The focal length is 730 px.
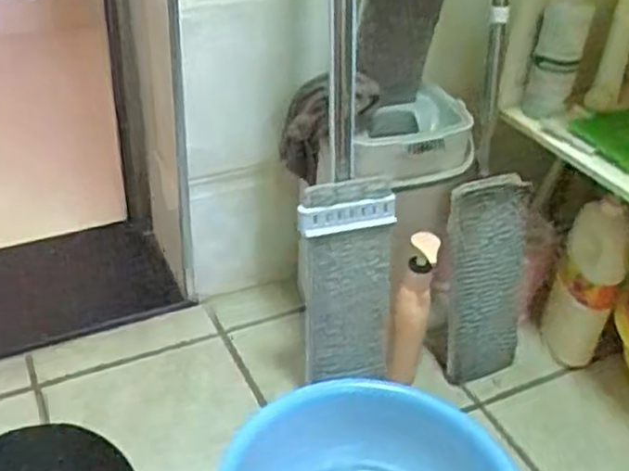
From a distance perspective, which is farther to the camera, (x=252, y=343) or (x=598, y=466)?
(x=252, y=343)

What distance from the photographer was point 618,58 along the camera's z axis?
1089mm

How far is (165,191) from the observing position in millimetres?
1335

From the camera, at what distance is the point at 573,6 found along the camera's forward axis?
1.044 meters

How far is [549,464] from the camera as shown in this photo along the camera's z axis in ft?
3.466

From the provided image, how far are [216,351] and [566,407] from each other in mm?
552

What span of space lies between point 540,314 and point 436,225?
314 millimetres

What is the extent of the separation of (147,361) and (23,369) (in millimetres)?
184

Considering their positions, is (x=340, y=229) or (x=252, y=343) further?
(x=252, y=343)

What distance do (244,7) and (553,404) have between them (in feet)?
2.479

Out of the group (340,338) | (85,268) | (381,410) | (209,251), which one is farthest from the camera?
(85,268)

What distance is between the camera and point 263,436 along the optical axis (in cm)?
95.4

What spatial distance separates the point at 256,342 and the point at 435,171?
394 mm

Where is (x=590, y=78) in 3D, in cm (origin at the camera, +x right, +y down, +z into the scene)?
(40.6, -23.1, 109.3)

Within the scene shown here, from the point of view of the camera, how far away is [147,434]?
1038mm

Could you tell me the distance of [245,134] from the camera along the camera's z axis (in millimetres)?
1246

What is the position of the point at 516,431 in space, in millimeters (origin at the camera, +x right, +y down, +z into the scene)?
(299, 292, 1091)

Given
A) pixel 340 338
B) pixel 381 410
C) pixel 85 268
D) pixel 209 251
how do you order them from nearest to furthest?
pixel 381 410 → pixel 340 338 → pixel 209 251 → pixel 85 268

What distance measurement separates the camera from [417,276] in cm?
104.2

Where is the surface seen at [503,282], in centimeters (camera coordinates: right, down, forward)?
(29.3, 7.3, 114.6)

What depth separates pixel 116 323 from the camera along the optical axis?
1215 millimetres

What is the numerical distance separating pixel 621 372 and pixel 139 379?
2.488 ft
